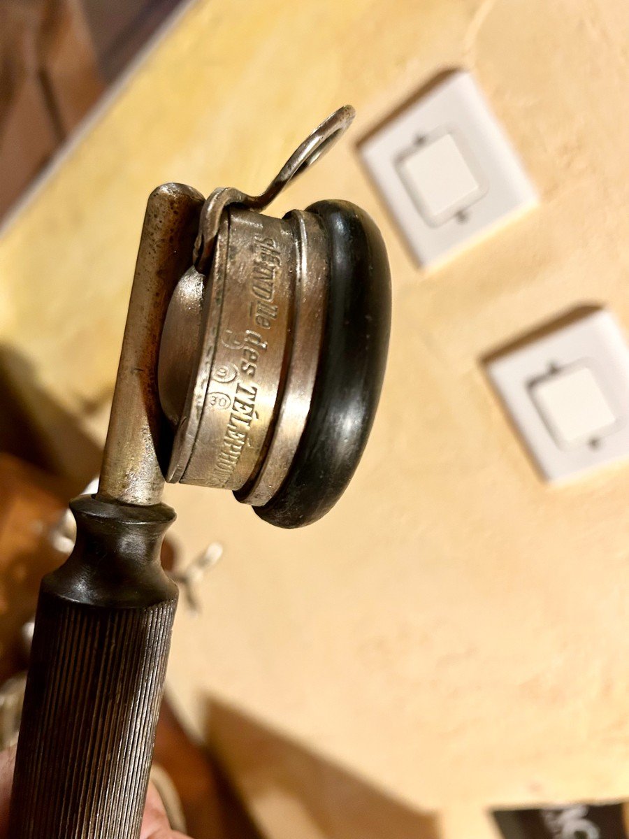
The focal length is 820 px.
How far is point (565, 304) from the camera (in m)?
0.242
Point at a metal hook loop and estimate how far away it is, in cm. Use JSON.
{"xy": [275, 185], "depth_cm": 16.2}
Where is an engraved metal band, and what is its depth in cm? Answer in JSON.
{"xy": [299, 358], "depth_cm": 15.3}
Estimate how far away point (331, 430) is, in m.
0.152
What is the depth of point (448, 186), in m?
0.241
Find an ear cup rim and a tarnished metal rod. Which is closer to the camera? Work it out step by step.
Ear cup rim: at (340, 369), depth ≈ 15.0 cm
Tarnished metal rod: at (141, 349), depth ≈ 17.3 cm
Compare the depths: 15.0 < 17.3
Closer to the camera: ear cup rim
